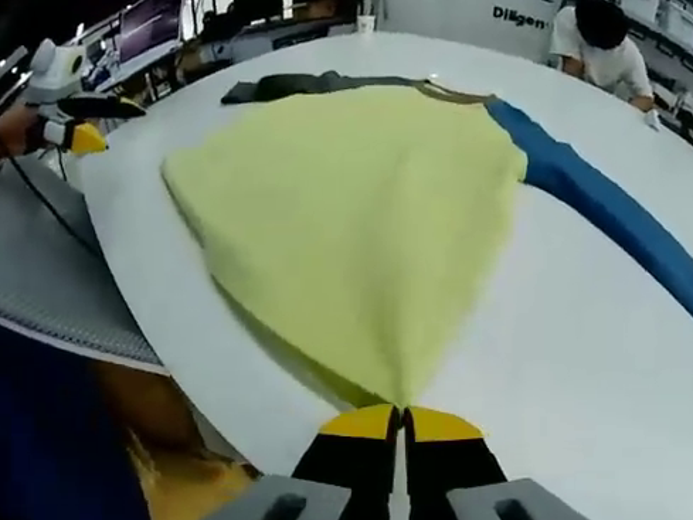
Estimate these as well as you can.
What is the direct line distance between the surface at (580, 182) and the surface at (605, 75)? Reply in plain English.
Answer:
The distance separating the surface at (580, 182) and the surface at (605, 75) is roughly 115cm.
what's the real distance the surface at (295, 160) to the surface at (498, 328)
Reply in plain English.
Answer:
The surface at (295, 160) and the surface at (498, 328) are 23cm apart.
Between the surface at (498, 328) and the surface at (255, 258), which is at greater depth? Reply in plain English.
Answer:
Comparing how far the surface at (498, 328) and the surface at (255, 258) are from the camera, the farther is the surface at (255, 258).
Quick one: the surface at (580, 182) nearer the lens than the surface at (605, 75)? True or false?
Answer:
True
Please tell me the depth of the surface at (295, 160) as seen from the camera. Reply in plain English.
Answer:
The range from the camera to the surface at (295, 160) is 28cm.
